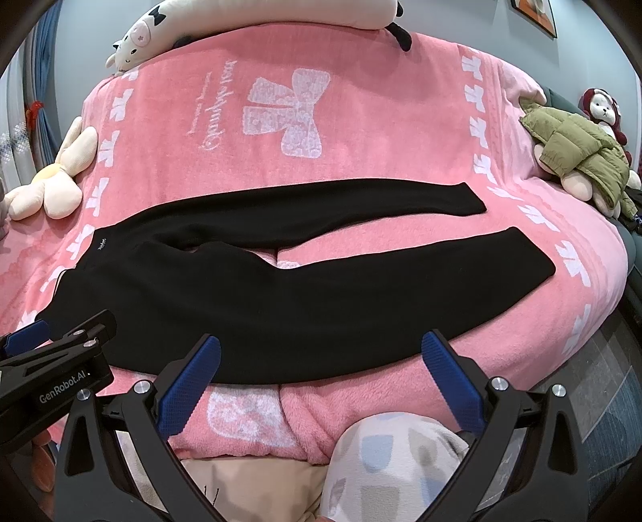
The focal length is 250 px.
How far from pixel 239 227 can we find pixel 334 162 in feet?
0.96

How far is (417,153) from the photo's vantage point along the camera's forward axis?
577 millimetres

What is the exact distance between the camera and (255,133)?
55.4 centimetres

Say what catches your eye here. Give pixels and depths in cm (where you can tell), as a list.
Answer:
- long plush pillow (240, 15)
- pink blanket (361, 133): 56.7 cm
- green jacket (578, 152)

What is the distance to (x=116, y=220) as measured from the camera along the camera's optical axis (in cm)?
46.7

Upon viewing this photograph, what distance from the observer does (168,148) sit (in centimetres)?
50.9

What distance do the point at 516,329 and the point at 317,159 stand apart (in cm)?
53.7

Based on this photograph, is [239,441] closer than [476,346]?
Yes

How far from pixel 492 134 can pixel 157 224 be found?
3.377 feet

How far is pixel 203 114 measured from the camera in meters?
0.52

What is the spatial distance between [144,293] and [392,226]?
15.39 inches

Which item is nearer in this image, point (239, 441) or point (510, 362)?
point (239, 441)

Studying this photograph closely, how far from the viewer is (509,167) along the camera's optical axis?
0.62 m

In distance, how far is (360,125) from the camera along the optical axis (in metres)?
0.57

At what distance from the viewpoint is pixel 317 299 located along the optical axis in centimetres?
29.7

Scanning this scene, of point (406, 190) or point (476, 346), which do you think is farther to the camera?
point (406, 190)

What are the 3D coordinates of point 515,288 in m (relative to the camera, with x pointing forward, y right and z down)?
(0.259, 0.269, 0.038)

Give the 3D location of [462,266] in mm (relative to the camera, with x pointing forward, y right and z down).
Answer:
(290, 191, 7)
